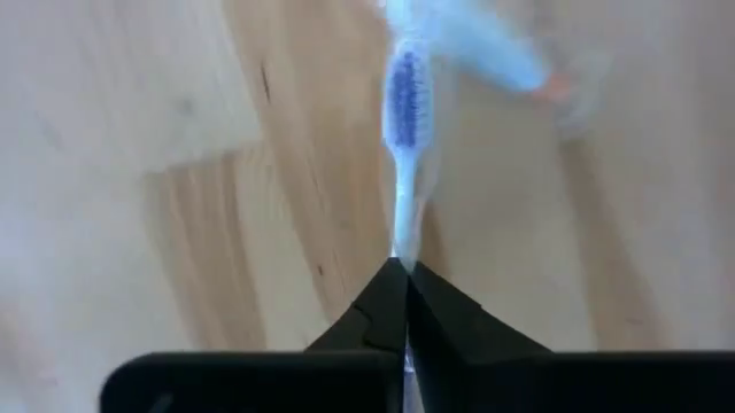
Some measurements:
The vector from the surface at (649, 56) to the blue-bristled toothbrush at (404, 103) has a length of 0.079 m.
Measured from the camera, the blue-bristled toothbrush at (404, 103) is 0.111 m away.
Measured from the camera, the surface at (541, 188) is 0.119 m away.
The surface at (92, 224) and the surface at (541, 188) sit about 0.139 m from each other.
